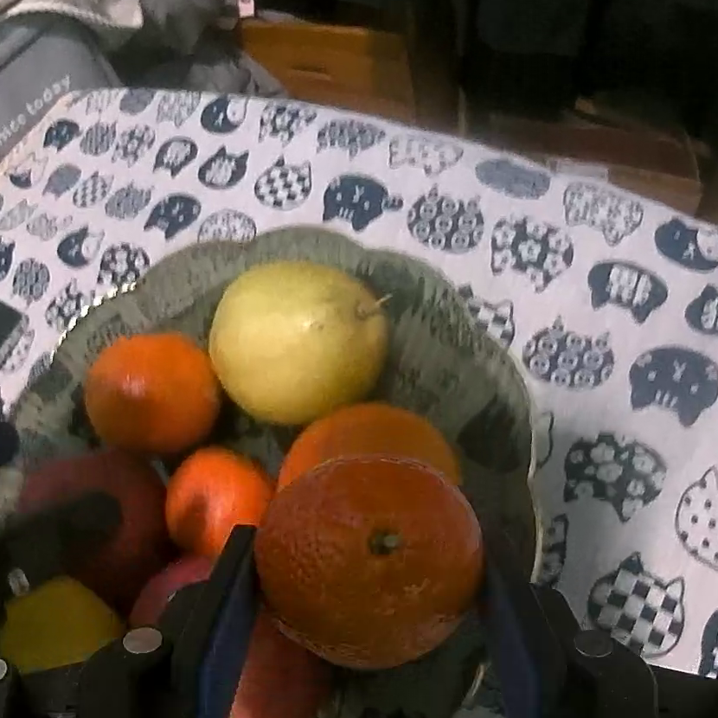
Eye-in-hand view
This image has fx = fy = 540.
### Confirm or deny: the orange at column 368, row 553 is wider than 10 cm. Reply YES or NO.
NO

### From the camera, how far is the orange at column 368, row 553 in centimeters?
roughly 9.1 cm

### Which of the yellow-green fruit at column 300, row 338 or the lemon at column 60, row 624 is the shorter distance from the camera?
the lemon

